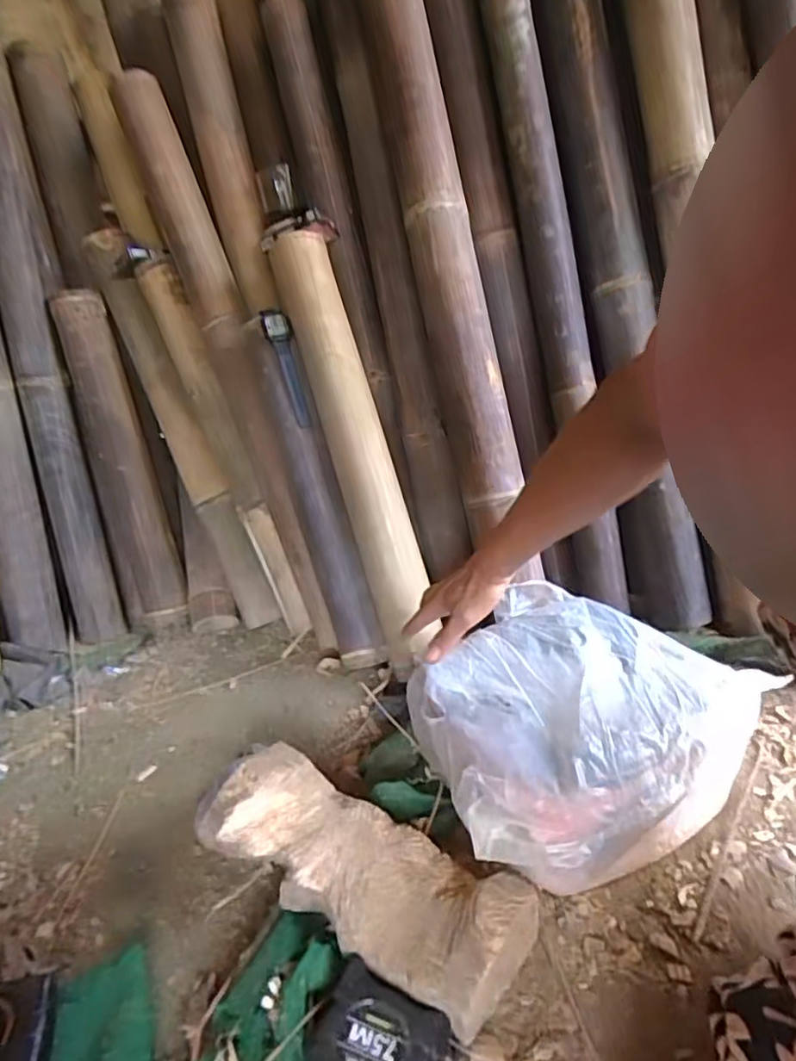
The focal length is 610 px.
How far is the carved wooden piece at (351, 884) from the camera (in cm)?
52.7
